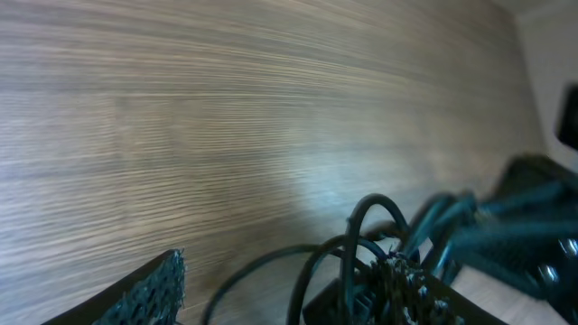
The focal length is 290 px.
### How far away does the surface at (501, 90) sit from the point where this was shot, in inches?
Around 23.9in.

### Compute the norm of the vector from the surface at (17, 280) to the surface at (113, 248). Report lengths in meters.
Estimated: 0.044m.

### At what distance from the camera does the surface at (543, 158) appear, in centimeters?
About 19.9cm.

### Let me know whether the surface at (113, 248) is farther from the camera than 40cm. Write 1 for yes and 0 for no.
0

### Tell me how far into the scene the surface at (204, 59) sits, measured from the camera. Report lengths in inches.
Around 9.3in.

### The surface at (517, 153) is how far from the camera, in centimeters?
Somewhere near 59.8cm.

